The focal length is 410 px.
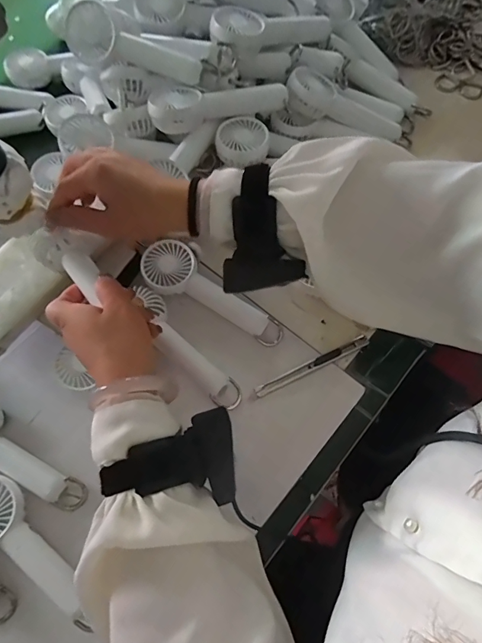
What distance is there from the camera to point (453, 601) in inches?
7.98

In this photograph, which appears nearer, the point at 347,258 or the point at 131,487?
the point at 131,487

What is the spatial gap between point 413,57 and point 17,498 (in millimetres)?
690

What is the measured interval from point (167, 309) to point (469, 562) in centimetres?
33.0

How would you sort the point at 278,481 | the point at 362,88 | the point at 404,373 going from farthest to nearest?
the point at 362,88 > the point at 404,373 > the point at 278,481

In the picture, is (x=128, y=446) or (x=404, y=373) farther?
(x=404, y=373)

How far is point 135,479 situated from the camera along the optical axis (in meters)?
0.28

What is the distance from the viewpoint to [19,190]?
1.103 feet

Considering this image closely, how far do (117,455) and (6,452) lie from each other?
16.1 centimetres

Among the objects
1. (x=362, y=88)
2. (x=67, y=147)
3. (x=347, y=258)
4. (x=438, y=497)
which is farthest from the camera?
(x=362, y=88)

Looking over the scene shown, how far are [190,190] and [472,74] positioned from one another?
1.514 feet

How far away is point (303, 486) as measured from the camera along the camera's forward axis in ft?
1.23

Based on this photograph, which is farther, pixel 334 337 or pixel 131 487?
pixel 334 337

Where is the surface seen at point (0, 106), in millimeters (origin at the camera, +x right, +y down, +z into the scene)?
(-324, -289, 568)

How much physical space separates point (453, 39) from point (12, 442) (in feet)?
2.37

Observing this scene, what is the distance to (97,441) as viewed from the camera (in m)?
0.29

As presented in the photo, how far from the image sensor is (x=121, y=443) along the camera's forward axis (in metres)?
0.29

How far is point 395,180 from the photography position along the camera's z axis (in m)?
0.30

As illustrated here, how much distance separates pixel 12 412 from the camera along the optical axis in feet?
1.35

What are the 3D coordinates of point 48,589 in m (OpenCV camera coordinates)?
(-0.159, 0.222, 0.332)

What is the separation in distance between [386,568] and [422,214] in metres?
0.23

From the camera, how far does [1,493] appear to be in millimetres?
353

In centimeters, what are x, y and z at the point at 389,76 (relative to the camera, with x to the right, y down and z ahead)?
(18.7, -30.8, 53.1)
